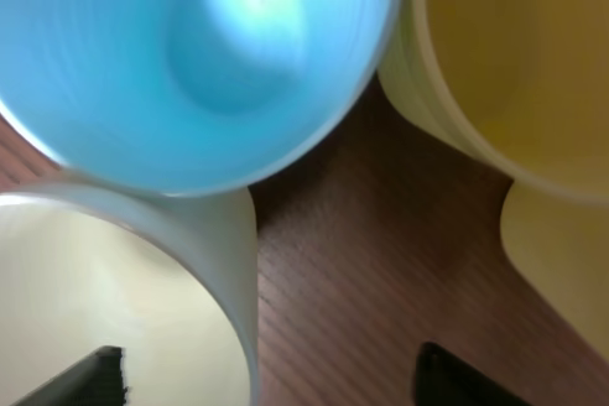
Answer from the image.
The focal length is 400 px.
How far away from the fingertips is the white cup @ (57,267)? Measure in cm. 7.8 centimeters
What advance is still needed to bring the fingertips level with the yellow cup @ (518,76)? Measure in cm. 7.9 centimeters
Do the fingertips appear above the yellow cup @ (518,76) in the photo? no
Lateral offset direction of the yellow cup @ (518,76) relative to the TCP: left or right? right
